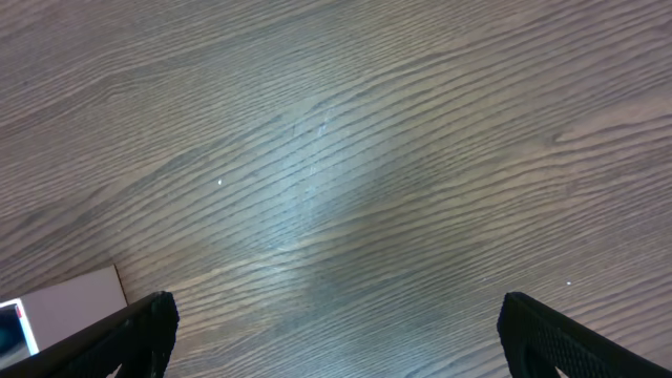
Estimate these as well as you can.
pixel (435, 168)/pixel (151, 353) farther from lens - Pixel (435, 168)
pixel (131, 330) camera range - 7.8 centimeters
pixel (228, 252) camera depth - 33.6 centimeters
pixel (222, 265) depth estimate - 33.6 centimeters
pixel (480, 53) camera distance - 33.2 centimeters
